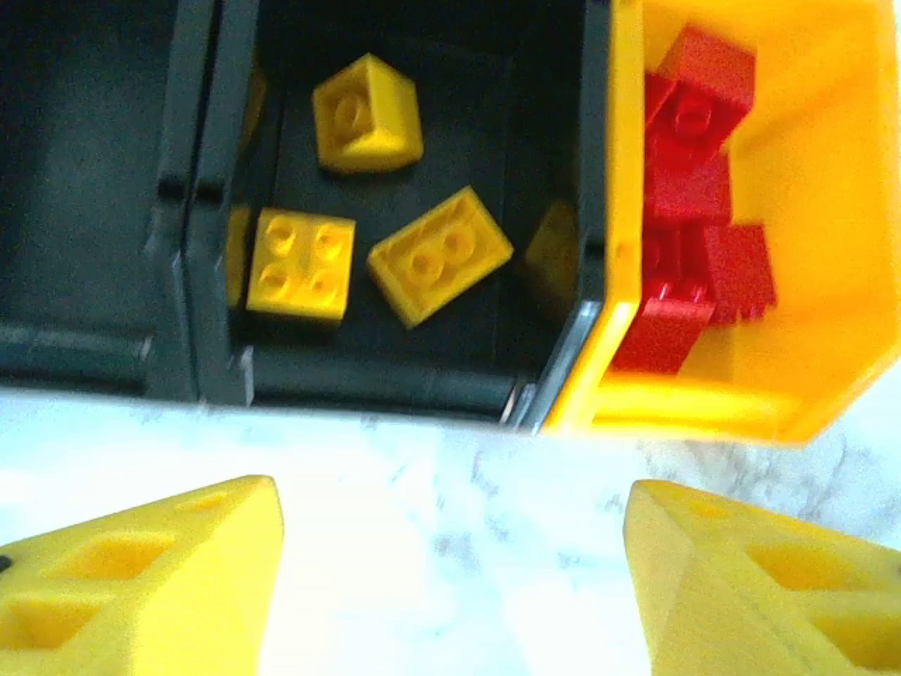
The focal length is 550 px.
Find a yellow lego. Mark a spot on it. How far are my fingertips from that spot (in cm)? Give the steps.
Where the fingertips would meet: pixel (454, 507), depth ~ 9.5 cm
Yellow lego: pixel (430, 261), depth ~ 21.5 cm
Ahead = object depth - fingertip depth = 21.5 - 9.5 = 12.0 cm
Right of the fingertips ~ -0.8 cm
Down from the fingertips ~ -5.9 cm
Straight-line distance = sqrt(ahead**2 + right**2 + down**2) = sqrt(12.0**2 + (-0.8)**2 + (-5.9)**2) = 13.4 cm
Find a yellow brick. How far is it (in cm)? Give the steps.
Pixel: (301, 252)
Edge pixels: (295, 314), (308, 214)
Size in the image = sqrt((308 - 295)**2 + (314 - 214)**2) = 101 px
Real size ~ 3.4 cm
Depth = focal length * real size / size in the image = 550 * 3.4 / 101 = 18.5 cm
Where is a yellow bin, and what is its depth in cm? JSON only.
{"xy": [814, 148], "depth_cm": 23.2}
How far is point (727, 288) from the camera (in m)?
0.228
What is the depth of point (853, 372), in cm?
20.5
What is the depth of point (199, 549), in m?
0.068
